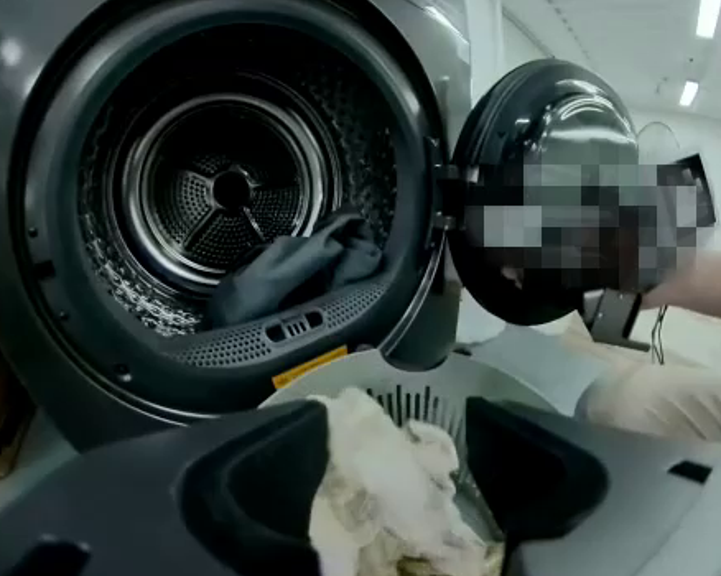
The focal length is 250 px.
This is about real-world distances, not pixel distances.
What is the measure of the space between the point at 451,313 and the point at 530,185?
26.4 centimetres

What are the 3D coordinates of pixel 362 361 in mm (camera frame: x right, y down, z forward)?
(2, 91, 303)

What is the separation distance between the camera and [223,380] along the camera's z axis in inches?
10.19

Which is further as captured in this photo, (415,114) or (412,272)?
(412,272)

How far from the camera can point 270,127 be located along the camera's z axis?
0.57 m

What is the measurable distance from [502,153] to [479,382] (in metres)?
0.29

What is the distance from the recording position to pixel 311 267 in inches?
13.07

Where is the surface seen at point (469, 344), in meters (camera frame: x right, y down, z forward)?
(0.332, 0.178, 0.704)

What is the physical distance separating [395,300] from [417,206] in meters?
0.14

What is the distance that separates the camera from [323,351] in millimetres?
313

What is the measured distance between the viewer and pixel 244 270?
0.32 m

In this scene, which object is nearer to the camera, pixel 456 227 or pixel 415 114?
pixel 415 114

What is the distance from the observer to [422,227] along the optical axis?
33.5 centimetres

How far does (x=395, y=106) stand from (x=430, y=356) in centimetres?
39.0

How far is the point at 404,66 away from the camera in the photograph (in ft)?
0.75

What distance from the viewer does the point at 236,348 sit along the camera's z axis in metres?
0.28

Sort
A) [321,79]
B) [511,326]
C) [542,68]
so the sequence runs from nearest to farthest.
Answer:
[542,68], [321,79], [511,326]

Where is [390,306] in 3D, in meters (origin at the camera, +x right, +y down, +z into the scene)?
(0.044, 0.028, 0.356)

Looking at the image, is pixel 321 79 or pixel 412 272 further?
pixel 321 79

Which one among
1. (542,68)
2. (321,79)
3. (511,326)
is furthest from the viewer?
(511,326)

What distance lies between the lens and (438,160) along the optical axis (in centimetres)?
30.1

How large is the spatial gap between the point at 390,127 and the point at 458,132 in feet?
0.33

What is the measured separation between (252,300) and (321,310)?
0.09 meters
